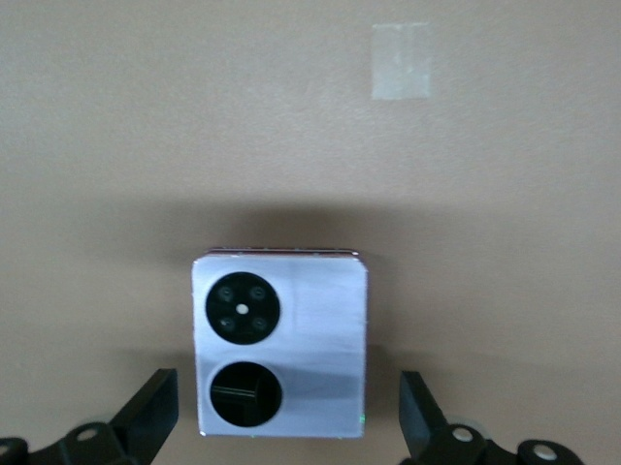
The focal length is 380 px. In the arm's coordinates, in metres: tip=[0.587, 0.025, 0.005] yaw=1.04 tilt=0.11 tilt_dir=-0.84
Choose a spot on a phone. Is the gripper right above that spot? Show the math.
Phone: pixel (281, 312)
Where the gripper would land: (289, 378)
Gap right in the picture ≈ -0.002 m
Gap up in the picture ≈ 0.031 m
Picture right, in the arm's axes = (cos(yaw), sin(yaw)) = (cos(1.04), sin(1.04)) = (0.506, 0.862)
Picture up, in the arm's axes = (-sin(yaw), cos(yaw)) = (-0.862, 0.506)
Move = gap right × picture right + gap up × picture up = -0.002 × (0.506, 0.862) + 0.031 × (-0.862, 0.506) = (-0.028, 0.014) m
New position = tip + move = (0.587, 0.025) + (-0.028, 0.014) = (0.559, 0.039) m
Length of the move = √((-0.028)² + 0.014²) = 0.031 m
Lined up (within 0.02 m)? 0.031 ≥ 0.02, so no
